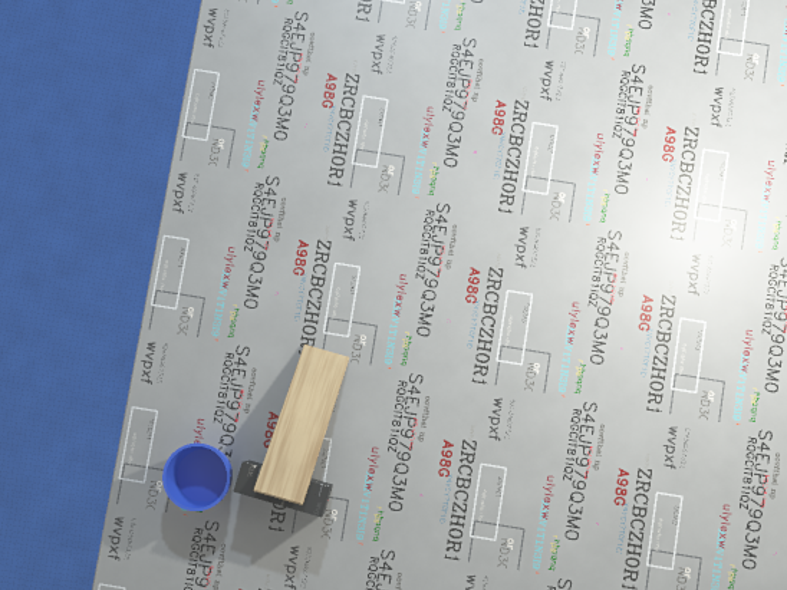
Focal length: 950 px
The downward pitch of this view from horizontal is 82 deg.
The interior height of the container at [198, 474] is 41 mm.
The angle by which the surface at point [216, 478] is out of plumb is 90 deg.
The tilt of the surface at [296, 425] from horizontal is 22 deg.
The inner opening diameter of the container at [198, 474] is 69 mm.
